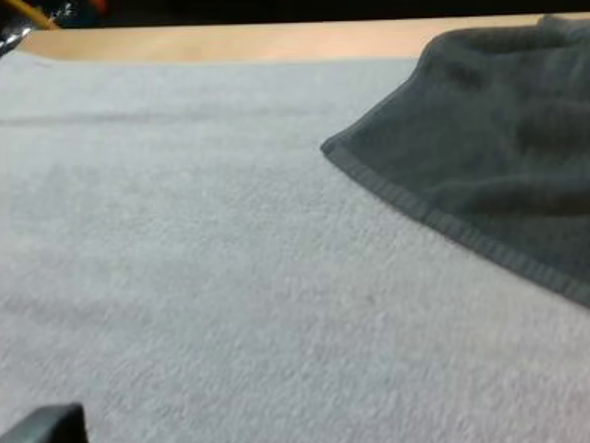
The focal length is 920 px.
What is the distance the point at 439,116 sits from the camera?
2.263ft

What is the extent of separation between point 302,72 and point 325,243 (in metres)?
0.206

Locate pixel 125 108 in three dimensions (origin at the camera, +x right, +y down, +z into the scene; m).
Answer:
(-0.155, -0.103, 0.849)

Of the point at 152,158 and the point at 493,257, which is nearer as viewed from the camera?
the point at 493,257

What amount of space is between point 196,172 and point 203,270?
113 millimetres

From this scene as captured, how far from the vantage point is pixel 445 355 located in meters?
0.547

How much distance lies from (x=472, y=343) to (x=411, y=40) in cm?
31.9

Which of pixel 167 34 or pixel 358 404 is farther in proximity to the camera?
pixel 167 34

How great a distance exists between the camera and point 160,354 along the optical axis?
0.623 m

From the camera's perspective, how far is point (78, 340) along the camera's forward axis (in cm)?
65.9

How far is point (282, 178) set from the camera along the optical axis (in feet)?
2.326

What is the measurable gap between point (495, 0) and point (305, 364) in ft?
2.600

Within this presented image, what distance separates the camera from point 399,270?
605 mm

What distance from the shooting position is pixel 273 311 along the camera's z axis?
61.7cm

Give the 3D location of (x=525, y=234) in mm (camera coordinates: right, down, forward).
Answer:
(147, 8, 589)

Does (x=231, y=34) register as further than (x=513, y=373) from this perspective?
Yes

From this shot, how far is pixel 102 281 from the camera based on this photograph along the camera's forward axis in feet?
2.281

